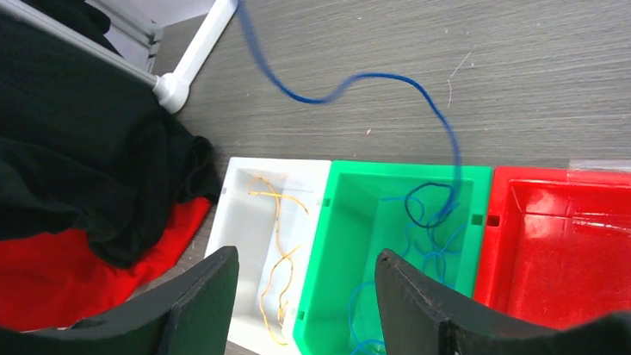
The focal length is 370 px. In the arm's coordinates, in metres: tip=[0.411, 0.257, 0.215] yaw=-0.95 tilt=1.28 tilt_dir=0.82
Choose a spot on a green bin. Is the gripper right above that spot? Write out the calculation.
Green bin: pixel (365, 221)
Where the gripper would land: (438, 302)
Error right in the image ≈ -0.052 m
Error up in the image ≈ 0.072 m
Image right, in the arm's axes = (cos(yaw), sin(yaw)) = (cos(-0.95), sin(-0.95)) = (0.582, -0.813)
Image up, in the arm's axes = (-sin(yaw), cos(yaw)) = (0.813, 0.582)
Move = error right × image right + error up × image up = -0.052 × (0.582, -0.813) + 0.072 × (0.813, 0.582) = (0.028, 0.084) m
Goal = tip + move = (0.411, 0.257) + (0.028, 0.084) = (0.439, 0.341) m
Length of the move = √(0.028² + 0.084²) = 0.089 m
Lined up (within 0.02 m)? 0.089 ≥ 0.02, so no
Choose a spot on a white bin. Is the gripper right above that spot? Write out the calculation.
White bin: pixel (244, 227)
Where the gripper would land: (438, 302)
Error right in the image ≈ -0.175 m
Error up in the image ≈ 0.081 m
Image right, in the arm's axes = (cos(yaw), sin(yaw)) = (cos(-0.95), sin(-0.95)) = (0.582, -0.813)
Image up, in the arm's axes = (-sin(yaw), cos(yaw)) = (0.813, 0.582)
Move = error right × image right + error up × image up = -0.175 × (0.582, -0.813) + 0.081 × (0.813, 0.582) = (-0.036, 0.189) m
Goal = tip + move = (0.411, 0.257) + (-0.036, 0.189) = (0.375, 0.446) m
Length of the move = √((-0.036)² + 0.189²) = 0.192 m
Lined up (within 0.02 m)? 0.192 ≥ 0.02, so no
